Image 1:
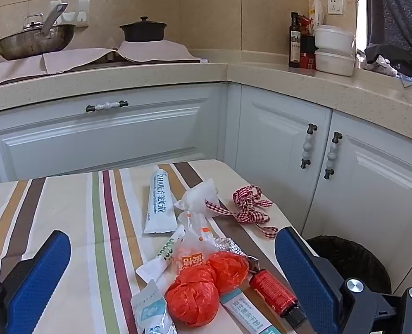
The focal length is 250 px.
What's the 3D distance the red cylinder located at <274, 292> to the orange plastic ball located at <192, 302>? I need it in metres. 0.084 m
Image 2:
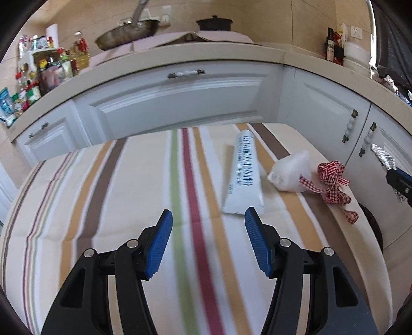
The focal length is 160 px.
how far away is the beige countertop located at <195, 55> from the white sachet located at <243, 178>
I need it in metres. 0.434 m
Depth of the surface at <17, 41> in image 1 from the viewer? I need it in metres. 0.578 m
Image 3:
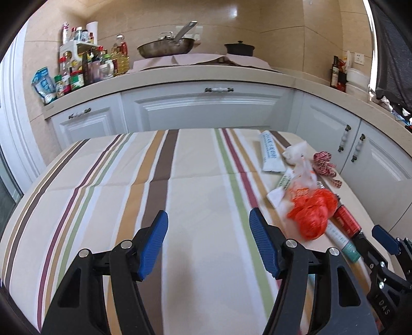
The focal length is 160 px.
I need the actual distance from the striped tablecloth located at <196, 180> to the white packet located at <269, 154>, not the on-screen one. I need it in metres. 0.152 m
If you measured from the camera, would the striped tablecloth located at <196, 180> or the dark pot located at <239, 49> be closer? the striped tablecloth
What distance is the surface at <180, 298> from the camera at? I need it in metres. 0.116 m
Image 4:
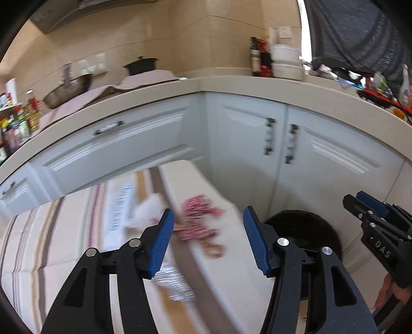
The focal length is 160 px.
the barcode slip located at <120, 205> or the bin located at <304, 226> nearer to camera the barcode slip
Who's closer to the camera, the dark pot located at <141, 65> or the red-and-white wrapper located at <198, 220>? the red-and-white wrapper
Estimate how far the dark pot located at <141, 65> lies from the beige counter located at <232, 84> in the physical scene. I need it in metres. 0.529 m
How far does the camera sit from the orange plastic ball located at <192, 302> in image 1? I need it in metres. 0.188 m
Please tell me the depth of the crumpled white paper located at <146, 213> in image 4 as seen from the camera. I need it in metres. 0.203 m
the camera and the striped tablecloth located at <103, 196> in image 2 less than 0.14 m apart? no
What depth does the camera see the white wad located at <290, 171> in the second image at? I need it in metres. 0.165 m
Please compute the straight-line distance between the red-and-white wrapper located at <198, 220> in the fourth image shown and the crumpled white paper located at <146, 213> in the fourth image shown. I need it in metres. 0.073 m
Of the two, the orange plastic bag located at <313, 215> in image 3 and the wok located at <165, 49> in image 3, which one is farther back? the wok
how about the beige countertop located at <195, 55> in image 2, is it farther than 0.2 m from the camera yes
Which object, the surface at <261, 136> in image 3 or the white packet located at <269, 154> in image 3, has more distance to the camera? the surface at <261, 136> in image 3
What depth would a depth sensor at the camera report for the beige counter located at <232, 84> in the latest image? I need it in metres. 0.462 m
